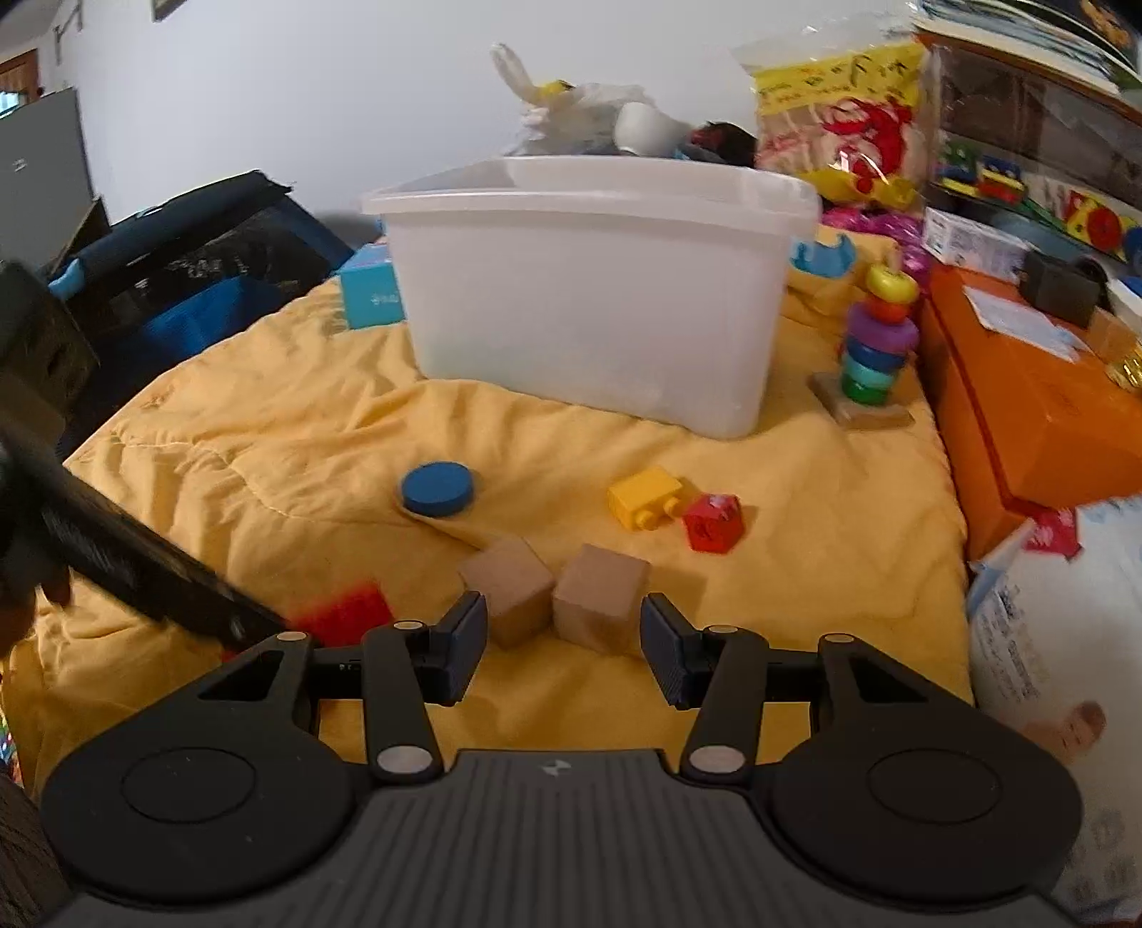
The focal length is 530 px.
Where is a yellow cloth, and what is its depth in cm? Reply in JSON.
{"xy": [268, 455], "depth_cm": 30.1}
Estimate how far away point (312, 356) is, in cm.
38.9
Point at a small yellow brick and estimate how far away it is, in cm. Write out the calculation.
Pixel: (648, 497)
Edge pixels: (612, 514), (681, 484)
Size in the image = sqrt((681 - 612)**2 + (514 - 484)**2) = 75 px
Real size ~ 3.5 cm
Distance = focal length * real size / size in the image = 530 * 3.5 / 75 = 24.7 cm
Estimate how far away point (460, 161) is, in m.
0.806
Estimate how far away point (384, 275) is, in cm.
42.0
